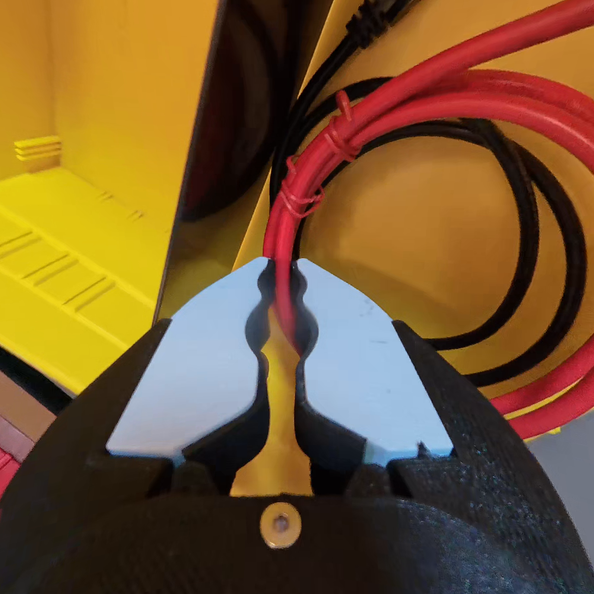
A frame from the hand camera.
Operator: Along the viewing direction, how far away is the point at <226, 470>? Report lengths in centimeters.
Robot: Estimated at 7.3 centimeters.
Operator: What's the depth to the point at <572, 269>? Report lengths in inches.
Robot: I'd estimate 4.9 inches.
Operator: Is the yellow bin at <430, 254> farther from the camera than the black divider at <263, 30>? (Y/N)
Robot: Y
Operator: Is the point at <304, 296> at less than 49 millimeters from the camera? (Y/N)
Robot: N
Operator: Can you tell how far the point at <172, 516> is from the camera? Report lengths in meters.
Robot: 0.051 meters or so.
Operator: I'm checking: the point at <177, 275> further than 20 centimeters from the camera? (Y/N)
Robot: N
